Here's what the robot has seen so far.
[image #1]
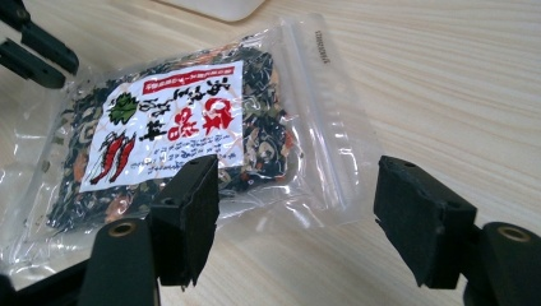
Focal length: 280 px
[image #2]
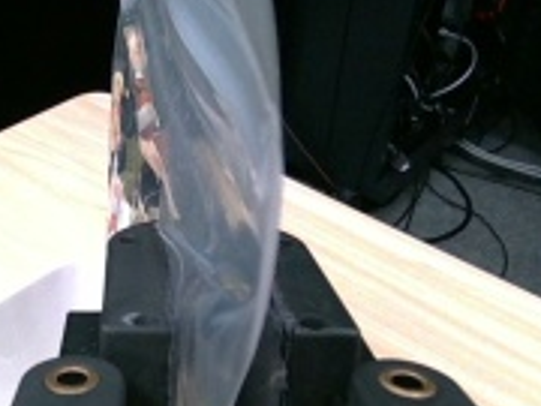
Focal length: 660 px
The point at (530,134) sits 72 inches from the camera.
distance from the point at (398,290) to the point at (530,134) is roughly 61 inches
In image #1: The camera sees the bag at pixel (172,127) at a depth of 8 inches.
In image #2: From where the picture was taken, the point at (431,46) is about 61 inches away.
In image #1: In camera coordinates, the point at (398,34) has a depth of 9 inches.
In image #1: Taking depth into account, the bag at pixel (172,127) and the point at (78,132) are 4 inches apart.
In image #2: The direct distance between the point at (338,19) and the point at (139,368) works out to 51 inches.
